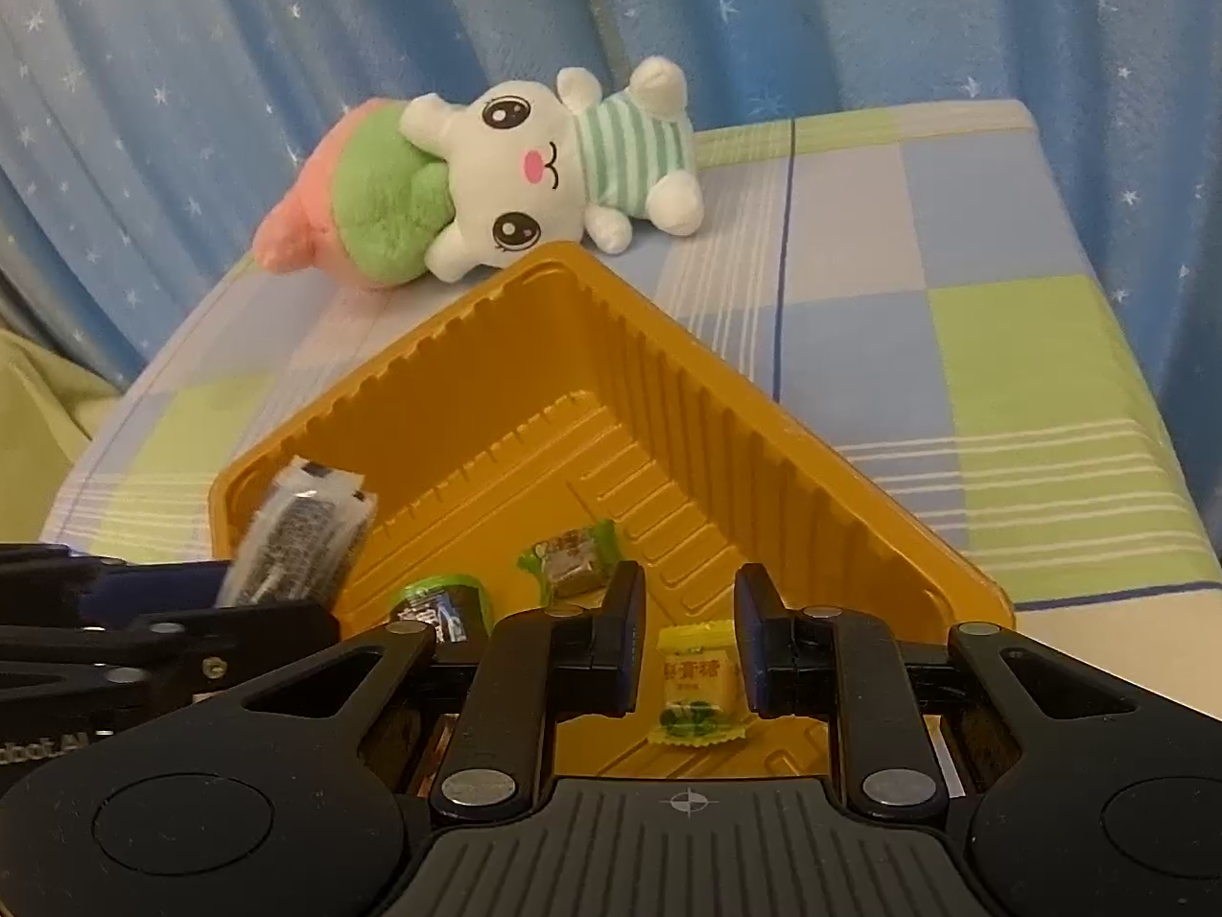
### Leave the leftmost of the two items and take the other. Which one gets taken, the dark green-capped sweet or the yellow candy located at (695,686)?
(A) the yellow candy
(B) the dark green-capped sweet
A

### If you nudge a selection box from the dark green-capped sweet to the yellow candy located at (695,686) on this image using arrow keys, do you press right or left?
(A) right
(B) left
A

